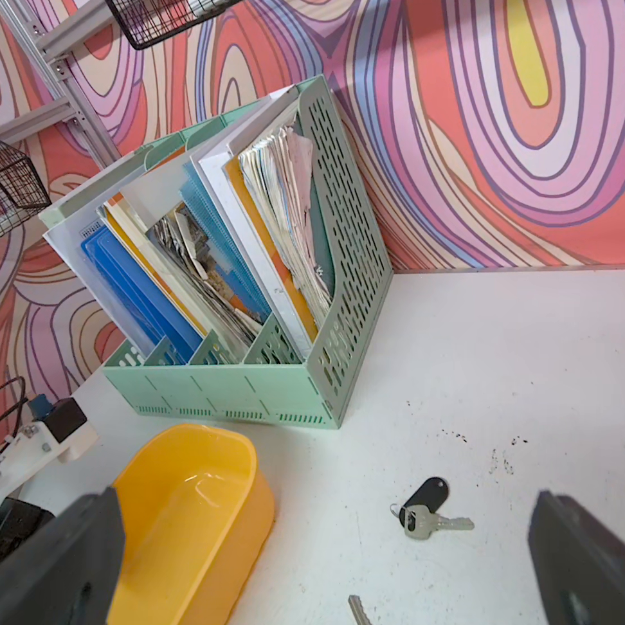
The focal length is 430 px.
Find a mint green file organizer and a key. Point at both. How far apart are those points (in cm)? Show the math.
Mint green file organizer: pixel (274, 386), depth ≈ 45.8 cm
Key: pixel (424, 521), depth ≈ 35.0 cm
Offset in the image plane ≈ 15.6 cm
Depth offset = 45.8 − 35.0 = 10.8 cm
Distance = √(offset in the image plane² + depth offset²) = √(15.6² + 10.8²) = 19.0 cm
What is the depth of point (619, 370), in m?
0.39
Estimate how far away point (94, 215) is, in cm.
54.7
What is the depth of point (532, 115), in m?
0.47
